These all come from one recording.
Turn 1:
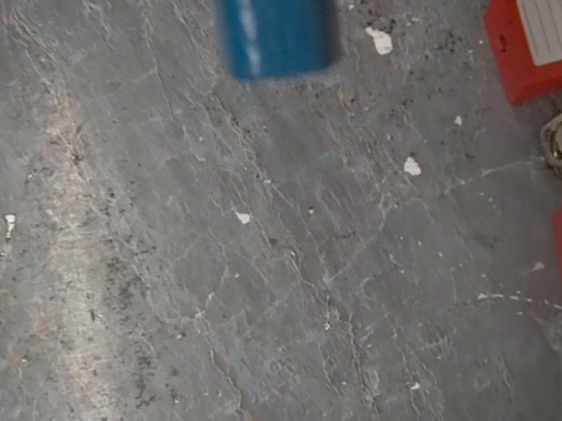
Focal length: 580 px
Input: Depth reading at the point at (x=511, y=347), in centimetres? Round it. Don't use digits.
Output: Twenty-two centimetres
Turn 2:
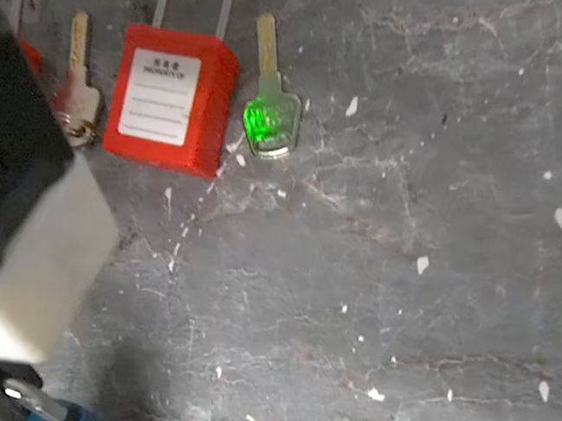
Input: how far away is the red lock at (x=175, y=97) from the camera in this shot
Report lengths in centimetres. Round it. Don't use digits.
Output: Twenty-three centimetres
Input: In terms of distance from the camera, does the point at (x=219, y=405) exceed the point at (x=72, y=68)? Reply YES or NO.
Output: NO
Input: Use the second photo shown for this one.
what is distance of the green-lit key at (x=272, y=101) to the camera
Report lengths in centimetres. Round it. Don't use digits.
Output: Twenty-three centimetres
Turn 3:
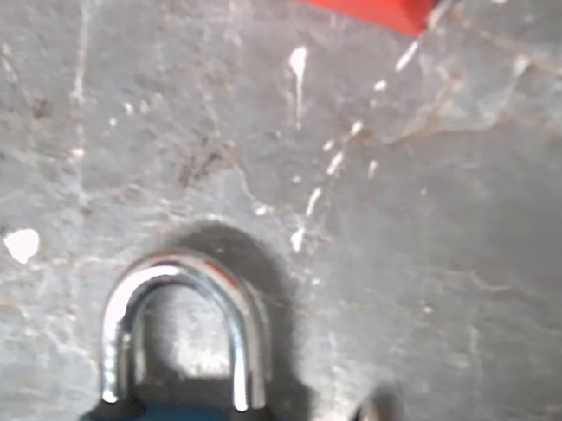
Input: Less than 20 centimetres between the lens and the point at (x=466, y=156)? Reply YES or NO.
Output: YES
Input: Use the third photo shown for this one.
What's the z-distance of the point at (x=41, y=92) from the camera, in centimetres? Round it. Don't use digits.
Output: Twelve centimetres
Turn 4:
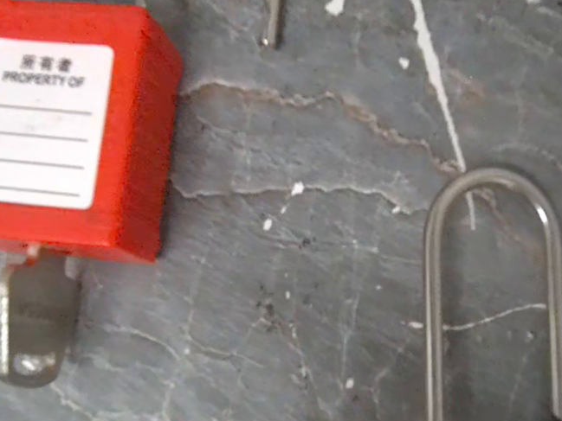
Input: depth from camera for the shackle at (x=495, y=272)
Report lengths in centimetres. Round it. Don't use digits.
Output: Twelve centimetres
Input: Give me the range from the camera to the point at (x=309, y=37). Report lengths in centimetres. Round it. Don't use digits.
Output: Fourteen centimetres
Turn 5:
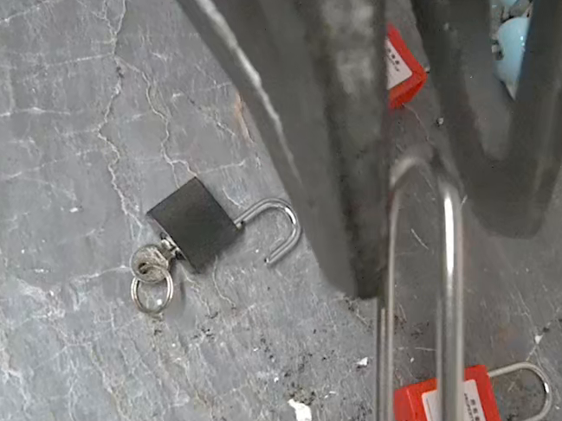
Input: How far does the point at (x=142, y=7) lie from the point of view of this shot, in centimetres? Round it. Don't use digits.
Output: Thirty-two centimetres
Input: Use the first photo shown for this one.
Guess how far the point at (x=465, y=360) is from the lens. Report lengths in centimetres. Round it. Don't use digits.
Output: Twenty-two centimetres
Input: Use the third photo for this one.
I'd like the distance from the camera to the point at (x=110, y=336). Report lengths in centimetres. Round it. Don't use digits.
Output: Eleven centimetres
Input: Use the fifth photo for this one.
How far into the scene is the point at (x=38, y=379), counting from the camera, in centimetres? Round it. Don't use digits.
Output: Twenty-four centimetres
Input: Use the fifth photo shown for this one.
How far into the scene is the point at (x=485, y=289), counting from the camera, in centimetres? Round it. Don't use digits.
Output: Thirty-one centimetres
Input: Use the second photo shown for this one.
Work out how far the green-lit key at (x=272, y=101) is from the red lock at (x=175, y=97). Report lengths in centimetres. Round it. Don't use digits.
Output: Four centimetres
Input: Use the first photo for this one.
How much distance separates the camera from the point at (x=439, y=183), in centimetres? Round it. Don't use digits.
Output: Twenty-four centimetres
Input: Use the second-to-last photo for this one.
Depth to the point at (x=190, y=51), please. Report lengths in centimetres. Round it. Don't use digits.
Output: Fourteen centimetres
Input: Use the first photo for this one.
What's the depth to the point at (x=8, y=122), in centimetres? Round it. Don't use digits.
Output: Twenty-six centimetres
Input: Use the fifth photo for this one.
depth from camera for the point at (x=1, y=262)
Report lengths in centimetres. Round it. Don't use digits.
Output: Twenty-six centimetres
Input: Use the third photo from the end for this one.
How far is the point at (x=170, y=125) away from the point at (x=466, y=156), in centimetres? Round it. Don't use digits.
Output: Five centimetres
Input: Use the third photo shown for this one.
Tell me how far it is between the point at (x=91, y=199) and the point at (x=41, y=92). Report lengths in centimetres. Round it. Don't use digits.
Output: Two centimetres
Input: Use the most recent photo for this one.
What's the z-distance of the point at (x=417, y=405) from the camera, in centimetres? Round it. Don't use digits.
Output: Twenty-five centimetres
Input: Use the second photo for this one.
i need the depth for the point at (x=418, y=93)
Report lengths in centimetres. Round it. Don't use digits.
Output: Twenty-two centimetres
